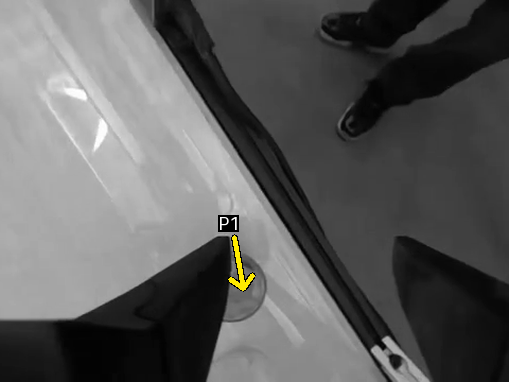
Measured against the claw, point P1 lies left.
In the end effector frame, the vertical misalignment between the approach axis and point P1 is 6.7 centimetres down.
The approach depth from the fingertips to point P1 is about 7.7 centimetres.
